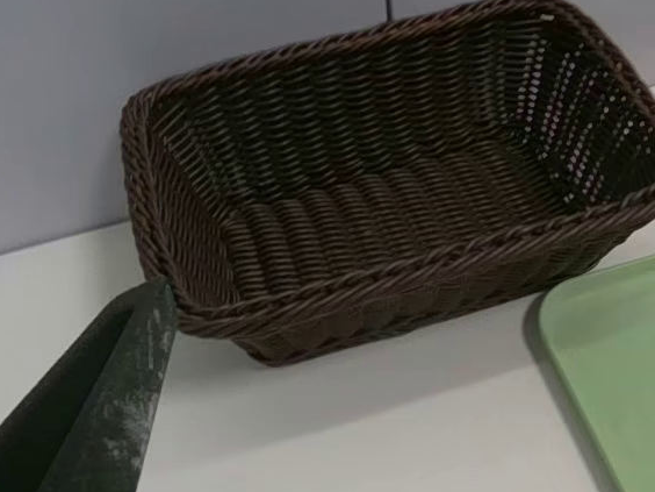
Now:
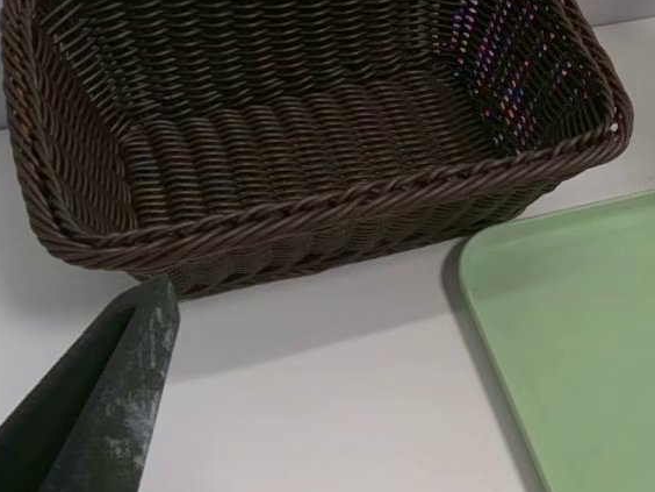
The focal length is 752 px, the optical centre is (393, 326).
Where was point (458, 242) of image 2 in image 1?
[536, 297]
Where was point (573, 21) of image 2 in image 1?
[631, 83]
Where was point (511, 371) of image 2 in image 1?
[596, 416]
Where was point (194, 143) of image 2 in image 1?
[287, 223]
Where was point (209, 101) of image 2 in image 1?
[298, 184]
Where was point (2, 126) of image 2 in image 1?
[125, 218]
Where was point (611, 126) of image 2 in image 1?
out of view
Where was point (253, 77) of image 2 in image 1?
[337, 159]
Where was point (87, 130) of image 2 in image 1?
[194, 218]
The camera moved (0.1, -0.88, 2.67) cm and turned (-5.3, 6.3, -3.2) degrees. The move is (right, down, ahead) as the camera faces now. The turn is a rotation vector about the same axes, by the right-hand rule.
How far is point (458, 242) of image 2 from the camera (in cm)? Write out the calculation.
In image 1: (536, 297)
Lens distortion: small
Without the rotation = (536, 297) rotated by (5.3, -6.3, 3.2) degrees = (456, 234)
Shift in y = 234 - 242 = -8 px, too small to triangulate
Estimated depth ≈ 45.7 cm
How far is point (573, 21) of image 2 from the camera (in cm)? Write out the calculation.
In image 1: (631, 83)
Lens distortion: small
Without the rotation = (631, 83) rotated by (5.3, -6.3, 3.2) degrees = (564, 24)
Shift in x = 564 - 573 = -9 px, too small to triangulate
Estimated depth ≈ 41.1 cm
